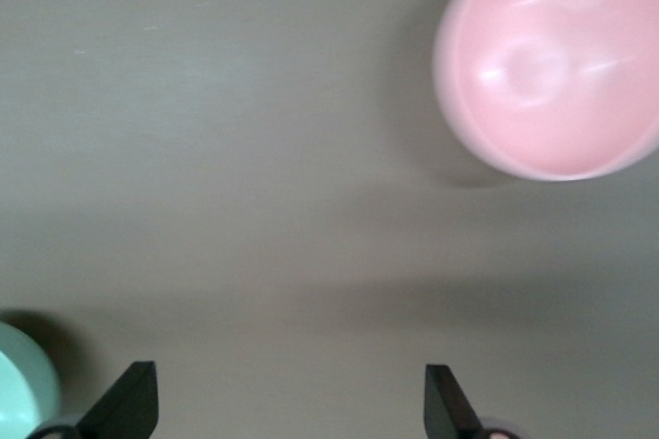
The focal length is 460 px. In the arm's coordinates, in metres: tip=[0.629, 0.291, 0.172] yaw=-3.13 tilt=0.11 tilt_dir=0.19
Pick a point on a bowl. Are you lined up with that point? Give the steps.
Bowl: at (564, 71)
Spot straight below the gripper: (334, 256)
Error right in the picture ≈ 0.151 m
Error up in the picture ≈ 0.128 m
Picture right, in the arm's axes = (cos(yaw), sin(yaw)) = (cos(-3.13), sin(-3.13)) = (-1.000, -0.012)
Picture up, in the arm's axes = (-sin(yaw), cos(yaw)) = (0.012, -1.000)
Move = error right * picture right + error up * picture up = 0.151 * (-1.000, -0.012) + 0.128 * (0.012, -1.000) = (-0.149, -0.130) m
Target = tip + move = (0.629, 0.291) + (-0.149, -0.130) = (0.480, 0.161) m
Length of the move = sqrt((-0.149)^2 + (-0.130)^2) = 0.198 m
Lined up (within 0.02 m)? 0.198 >= 0.02, so no
